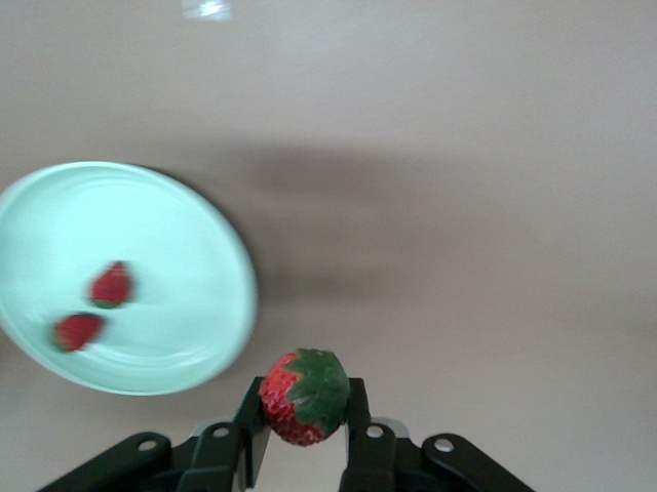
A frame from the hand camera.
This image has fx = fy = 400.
The pale mint plate near 76,217 is fixed in place. Closer to the camera or farther from it: which way does the strawberry near 304,388 have to go to reach it? farther
Tell me if the pale mint plate near 76,217 is up or down from the strawberry near 304,388 in this photo. up
In terms of the image's left and right, which way does the pale mint plate near 76,217 go to reach the strawberry near 304,388? right
Considering only width, is the strawberry near 304,388 narrow enough to pass between fingers opened to 6.1 centimeters? Yep
